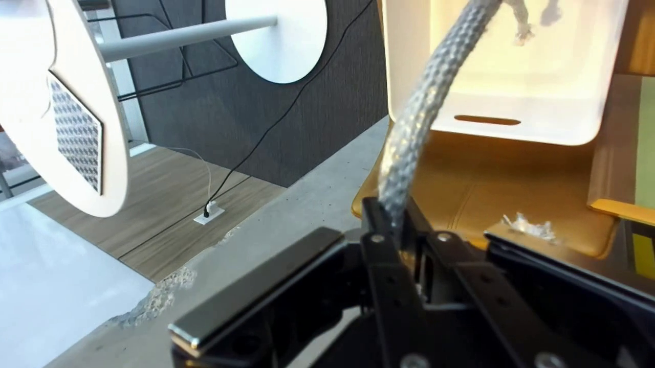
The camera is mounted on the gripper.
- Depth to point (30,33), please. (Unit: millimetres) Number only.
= 817
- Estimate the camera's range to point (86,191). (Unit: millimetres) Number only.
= 1029
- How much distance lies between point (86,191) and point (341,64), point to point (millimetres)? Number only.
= 1099
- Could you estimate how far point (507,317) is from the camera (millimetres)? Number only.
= 83
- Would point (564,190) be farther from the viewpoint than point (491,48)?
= No
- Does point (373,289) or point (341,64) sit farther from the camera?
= point (341,64)
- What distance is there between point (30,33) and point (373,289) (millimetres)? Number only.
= 1038
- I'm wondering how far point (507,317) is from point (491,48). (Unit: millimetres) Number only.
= 668
